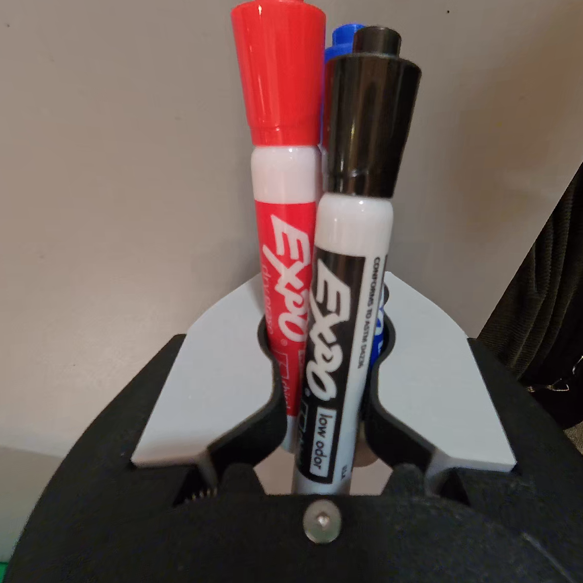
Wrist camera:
Operator: Please report the distance between the lens and the spot at (38, 414).
Robot: It's roughly 16.8 cm from the lens.
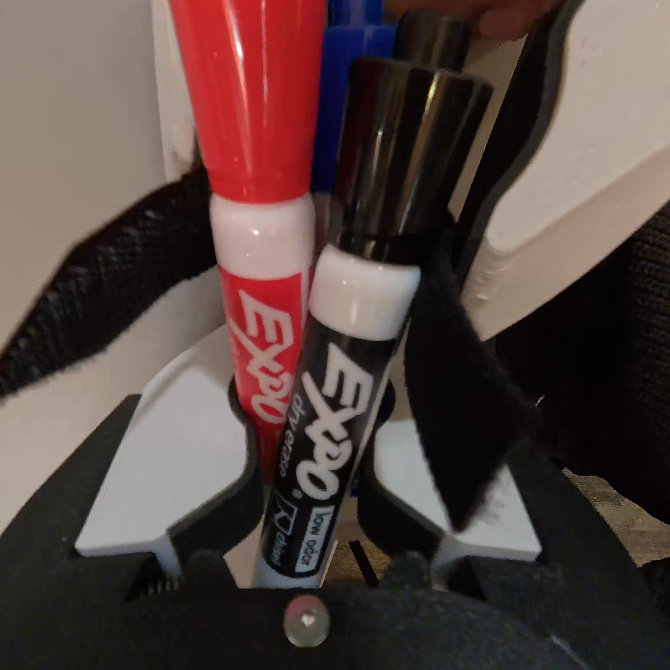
Operator: Please report the distance between the lens and the black marker @ (396, 168).
Robot: It's roughly 5.2 cm from the lens.
